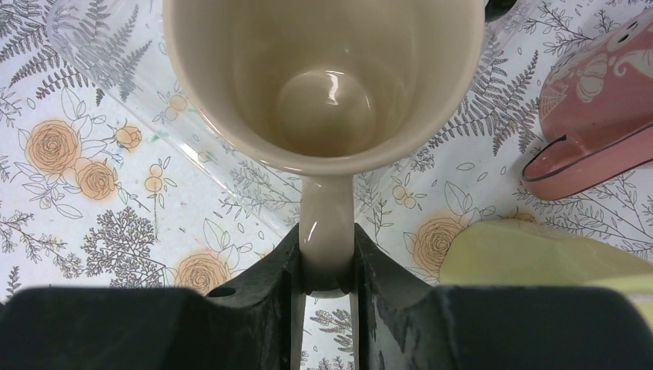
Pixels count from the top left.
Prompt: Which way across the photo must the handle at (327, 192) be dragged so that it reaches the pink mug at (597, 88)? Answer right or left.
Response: right

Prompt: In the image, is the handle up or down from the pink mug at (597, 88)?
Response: down

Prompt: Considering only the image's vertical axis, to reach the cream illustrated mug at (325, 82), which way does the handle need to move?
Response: up

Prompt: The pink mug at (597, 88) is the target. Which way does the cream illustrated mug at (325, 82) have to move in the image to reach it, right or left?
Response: right

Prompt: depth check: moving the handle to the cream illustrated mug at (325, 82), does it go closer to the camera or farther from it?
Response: farther

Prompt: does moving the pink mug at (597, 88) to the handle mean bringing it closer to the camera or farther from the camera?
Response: closer

